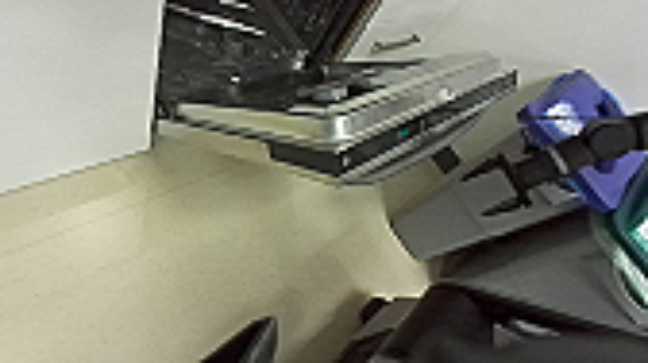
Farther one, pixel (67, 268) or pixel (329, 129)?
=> Pixel (67, 268), by depth.
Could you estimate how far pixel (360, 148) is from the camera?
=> Estimated at 20.2 inches.
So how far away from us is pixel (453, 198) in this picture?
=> Pixel (453, 198) sits about 44.3 inches away.
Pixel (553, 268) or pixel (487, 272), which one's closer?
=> Pretty sure it's pixel (553, 268).
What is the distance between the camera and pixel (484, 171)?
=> That's 30.3 inches.
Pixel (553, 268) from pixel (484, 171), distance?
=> My estimate is 15.7 inches.
